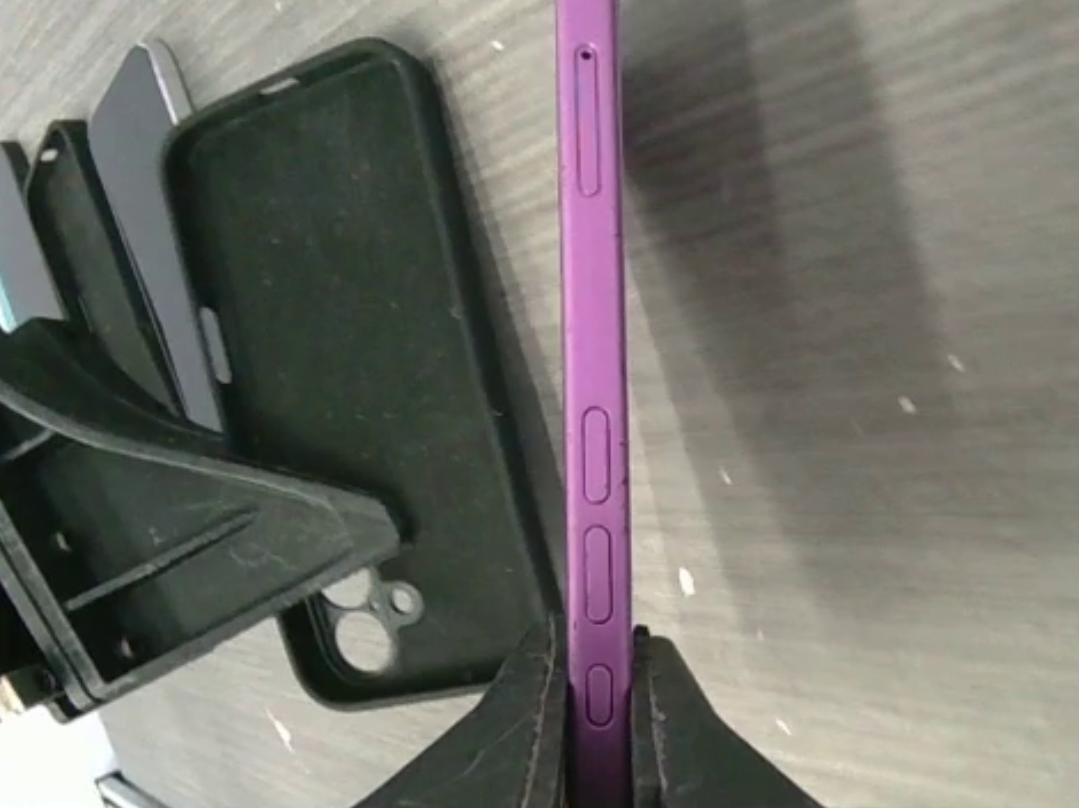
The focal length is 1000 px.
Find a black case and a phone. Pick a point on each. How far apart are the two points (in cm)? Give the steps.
Black case: at (311, 166), depth ≈ 23.8 cm
Phone: at (593, 423), depth ≈ 12.2 cm
Gap in the image plane ≈ 10.4 cm
Depth gap = 23.8 − 12.2 = 11.6 cm
Total distance = √(gap in the image plane² + depth gap²) = √(10.4² + 11.6²) = 15.6 cm
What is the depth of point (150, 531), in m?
0.233
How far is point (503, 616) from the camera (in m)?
0.244
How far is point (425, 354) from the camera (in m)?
0.234
